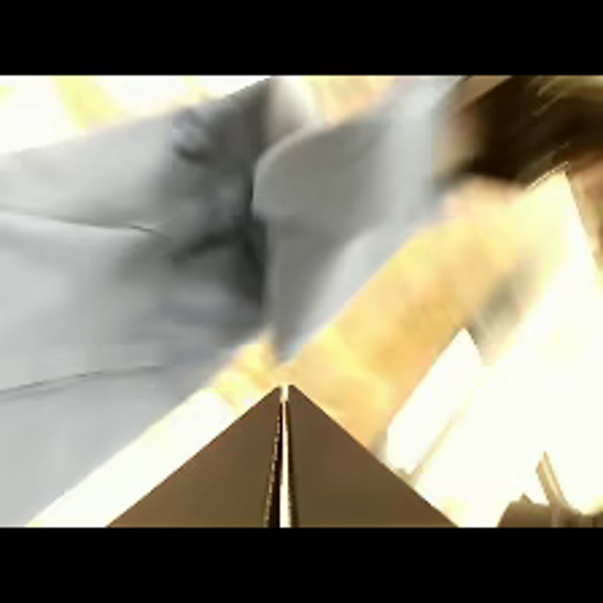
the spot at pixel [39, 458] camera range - 40 centimetres
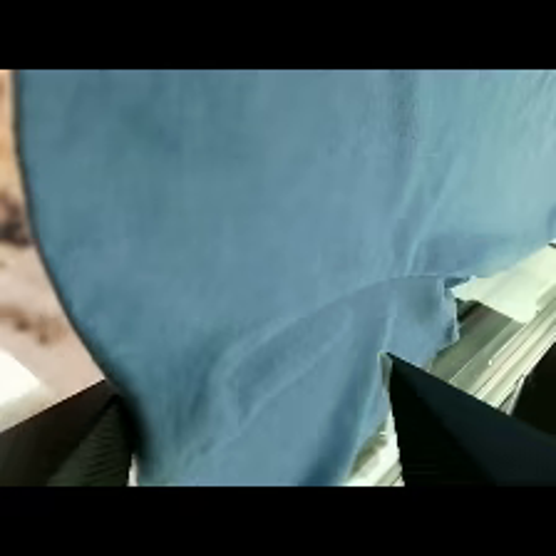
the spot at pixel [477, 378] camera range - 52 centimetres
